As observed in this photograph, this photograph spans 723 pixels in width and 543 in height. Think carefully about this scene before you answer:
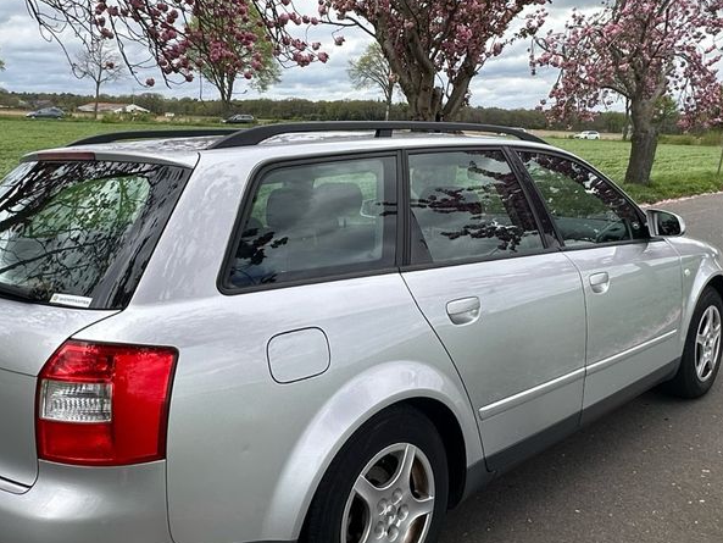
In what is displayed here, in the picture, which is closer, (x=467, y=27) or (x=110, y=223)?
(x=110, y=223)

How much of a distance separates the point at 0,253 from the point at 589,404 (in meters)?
2.60

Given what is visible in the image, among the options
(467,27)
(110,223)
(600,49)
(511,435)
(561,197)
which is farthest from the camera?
(600,49)

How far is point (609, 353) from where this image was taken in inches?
133

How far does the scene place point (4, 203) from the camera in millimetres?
2529

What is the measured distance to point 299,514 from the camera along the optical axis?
2.05 metres

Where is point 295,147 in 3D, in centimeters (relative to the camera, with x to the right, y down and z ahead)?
(-23, -43, 240)

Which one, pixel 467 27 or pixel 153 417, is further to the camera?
pixel 467 27

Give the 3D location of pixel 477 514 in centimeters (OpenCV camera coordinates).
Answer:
(52, 109, 310)

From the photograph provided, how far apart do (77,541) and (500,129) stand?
2563 mm

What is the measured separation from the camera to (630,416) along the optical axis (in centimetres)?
419

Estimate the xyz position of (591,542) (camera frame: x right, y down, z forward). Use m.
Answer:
(0.96, 1.13, 2.87)

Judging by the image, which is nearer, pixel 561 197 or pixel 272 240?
pixel 272 240

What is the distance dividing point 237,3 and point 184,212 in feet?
16.8

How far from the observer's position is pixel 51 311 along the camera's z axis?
190 centimetres

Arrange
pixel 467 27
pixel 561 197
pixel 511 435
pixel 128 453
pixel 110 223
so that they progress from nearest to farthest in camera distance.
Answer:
pixel 128 453 < pixel 110 223 < pixel 511 435 < pixel 561 197 < pixel 467 27

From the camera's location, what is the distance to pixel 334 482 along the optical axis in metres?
2.16

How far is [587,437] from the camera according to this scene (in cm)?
390

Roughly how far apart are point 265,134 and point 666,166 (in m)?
35.7

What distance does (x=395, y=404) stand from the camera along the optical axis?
233cm

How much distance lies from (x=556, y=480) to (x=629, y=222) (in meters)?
1.44

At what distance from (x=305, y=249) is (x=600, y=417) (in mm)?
1977

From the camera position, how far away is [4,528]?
1.83 meters
